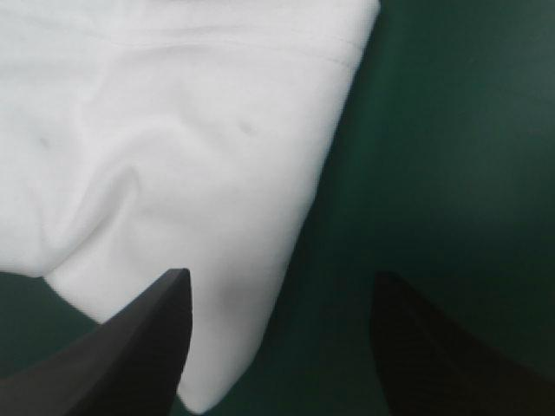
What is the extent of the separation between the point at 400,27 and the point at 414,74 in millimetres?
16

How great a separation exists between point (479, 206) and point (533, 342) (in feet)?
0.127

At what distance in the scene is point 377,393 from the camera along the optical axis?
0.140m

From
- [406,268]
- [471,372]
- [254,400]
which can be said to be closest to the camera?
[471,372]

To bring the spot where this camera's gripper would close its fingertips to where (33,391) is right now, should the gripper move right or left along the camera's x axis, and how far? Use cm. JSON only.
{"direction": "left", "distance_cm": 3.7}

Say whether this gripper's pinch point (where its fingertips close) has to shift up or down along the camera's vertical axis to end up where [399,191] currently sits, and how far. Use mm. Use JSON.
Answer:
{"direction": "up", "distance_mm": 31}

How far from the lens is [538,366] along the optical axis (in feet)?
0.379

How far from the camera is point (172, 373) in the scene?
105mm

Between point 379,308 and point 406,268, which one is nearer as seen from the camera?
point 379,308

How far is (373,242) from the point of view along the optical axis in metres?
0.142

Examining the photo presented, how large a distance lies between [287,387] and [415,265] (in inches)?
2.73

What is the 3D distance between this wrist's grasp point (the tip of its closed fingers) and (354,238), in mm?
37

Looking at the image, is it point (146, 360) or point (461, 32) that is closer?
point (146, 360)

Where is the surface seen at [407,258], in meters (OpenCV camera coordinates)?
(0.041, 0.022, 0.136)

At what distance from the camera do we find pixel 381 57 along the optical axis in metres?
0.140

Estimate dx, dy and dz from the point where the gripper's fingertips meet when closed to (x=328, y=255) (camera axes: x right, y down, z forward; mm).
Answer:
(17, -8, 29)

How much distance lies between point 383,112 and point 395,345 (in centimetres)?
7.3

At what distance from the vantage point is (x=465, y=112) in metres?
0.126

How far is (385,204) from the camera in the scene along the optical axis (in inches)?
5.52

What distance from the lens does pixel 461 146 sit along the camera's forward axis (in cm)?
12.6

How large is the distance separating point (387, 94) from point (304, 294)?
7.6 centimetres

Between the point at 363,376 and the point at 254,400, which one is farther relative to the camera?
the point at 254,400

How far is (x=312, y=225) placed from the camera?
0.508 feet

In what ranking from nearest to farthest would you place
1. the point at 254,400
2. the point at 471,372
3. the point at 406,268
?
the point at 471,372 < the point at 406,268 < the point at 254,400

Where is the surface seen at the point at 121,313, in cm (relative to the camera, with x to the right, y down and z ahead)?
(-3.3, 2.7, 9.3)

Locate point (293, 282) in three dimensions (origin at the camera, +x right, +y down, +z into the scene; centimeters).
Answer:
(0.6, 3.5, 15.9)

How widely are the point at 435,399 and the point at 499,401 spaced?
0.056ft
